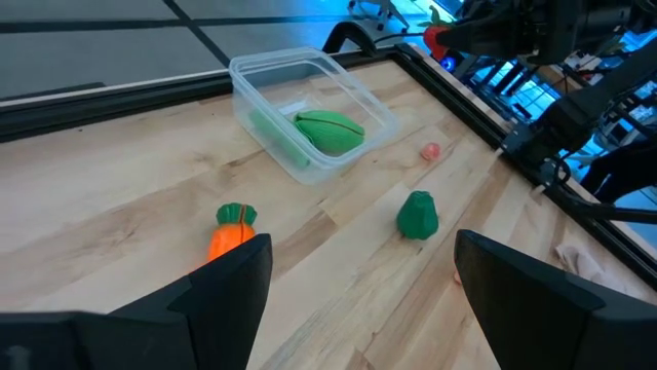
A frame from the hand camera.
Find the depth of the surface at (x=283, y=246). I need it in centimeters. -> 32.6 cm
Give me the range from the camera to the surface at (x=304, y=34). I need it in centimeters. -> 261.6 cm
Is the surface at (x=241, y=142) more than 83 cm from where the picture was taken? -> no
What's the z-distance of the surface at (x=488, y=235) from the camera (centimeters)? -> 49.2 cm
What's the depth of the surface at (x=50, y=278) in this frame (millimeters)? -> 227 mm
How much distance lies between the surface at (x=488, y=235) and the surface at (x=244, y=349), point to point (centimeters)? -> 48.3 cm
